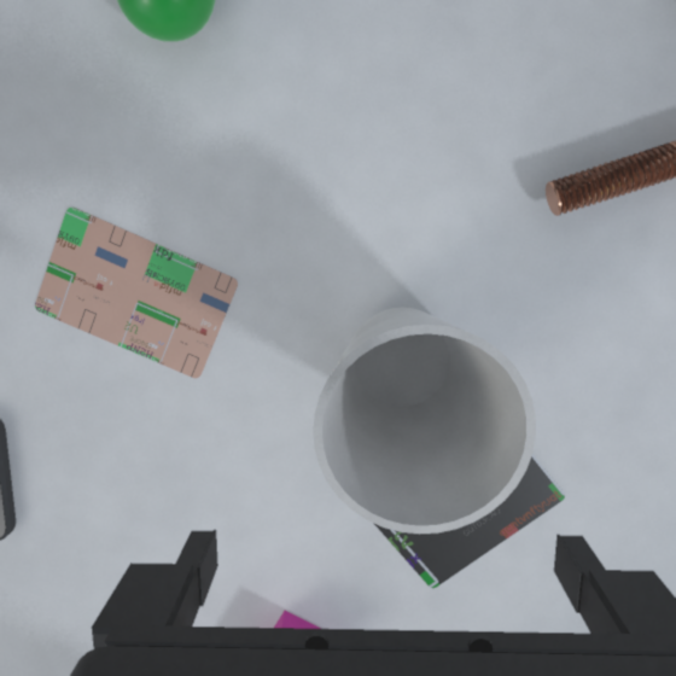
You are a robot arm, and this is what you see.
Input: Tell me the distance from the viewpoint to the bolt at <612, 179>. Roughly is fine.
Output: 253 millimeters
Input: How far away does the card at <134, 292> sit from the point where this was shot? Roughly is fine.
Output: 288 millimeters
Input: What's the distance to the point at <277, 228> from the camera position? Roughly is fine.
Output: 281 millimeters
Input: How far do you reckon the card at <134, 292> is from the bolt at <612, 179>? Roughly is fine.
Output: 220 millimeters
